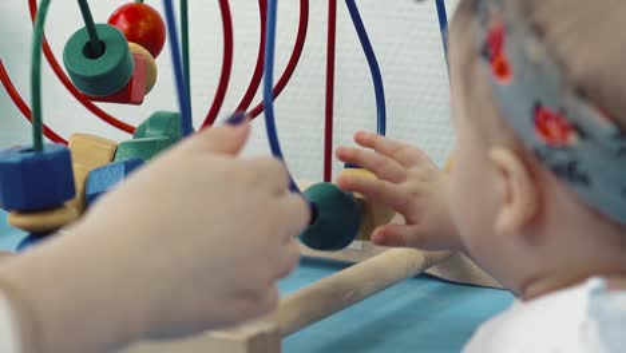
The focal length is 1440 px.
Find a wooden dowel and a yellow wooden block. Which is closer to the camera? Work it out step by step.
Wooden dowel: pixel (351, 288), depth ≈ 78.0 cm
Yellow wooden block: pixel (87, 162), depth ≈ 87.5 cm
Depths: 78.0 < 87.5
Closer: wooden dowel
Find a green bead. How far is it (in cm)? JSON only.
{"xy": [100, 66], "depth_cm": 82.4}
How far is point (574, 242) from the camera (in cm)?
57.4
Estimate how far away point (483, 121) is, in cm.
58.8
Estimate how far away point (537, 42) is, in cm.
55.7
